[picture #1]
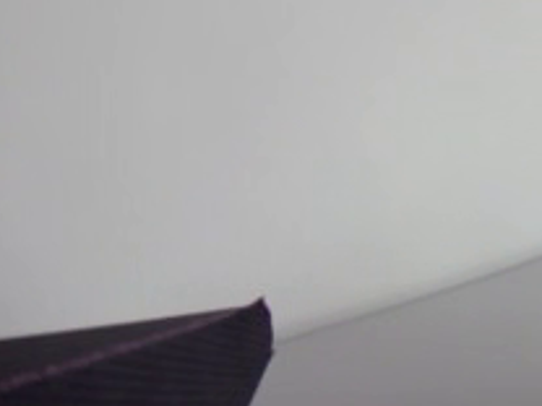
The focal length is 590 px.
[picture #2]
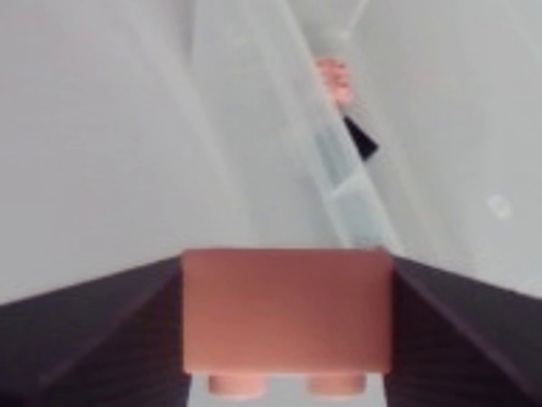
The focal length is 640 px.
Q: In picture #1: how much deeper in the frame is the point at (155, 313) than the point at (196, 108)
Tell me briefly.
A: About 9.5 cm further away.
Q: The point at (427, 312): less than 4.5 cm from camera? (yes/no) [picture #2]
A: No
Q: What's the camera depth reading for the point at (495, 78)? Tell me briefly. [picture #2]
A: That's 37.0 cm.
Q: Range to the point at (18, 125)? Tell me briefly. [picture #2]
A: Somewhere near 38.9 cm.
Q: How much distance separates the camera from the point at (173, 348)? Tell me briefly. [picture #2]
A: Around 9.8 cm.
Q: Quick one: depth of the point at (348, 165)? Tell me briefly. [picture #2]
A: The depth is 22.4 cm.
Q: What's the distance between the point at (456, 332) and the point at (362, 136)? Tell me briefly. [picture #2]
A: Best guess: 35.7 cm.
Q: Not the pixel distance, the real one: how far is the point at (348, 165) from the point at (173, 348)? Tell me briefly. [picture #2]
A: Roughly 13.8 cm.
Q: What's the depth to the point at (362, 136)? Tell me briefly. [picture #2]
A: Looks like 41.9 cm.
